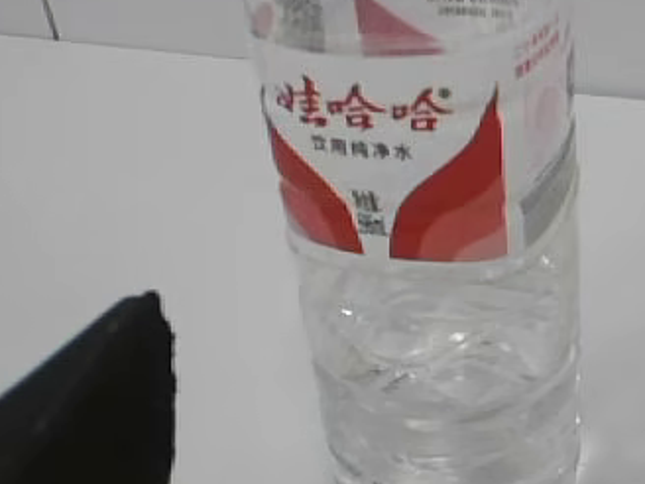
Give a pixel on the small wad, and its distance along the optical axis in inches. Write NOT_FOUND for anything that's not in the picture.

NOT_FOUND

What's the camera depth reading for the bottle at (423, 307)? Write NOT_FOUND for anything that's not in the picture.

Approx. 7.6 inches.

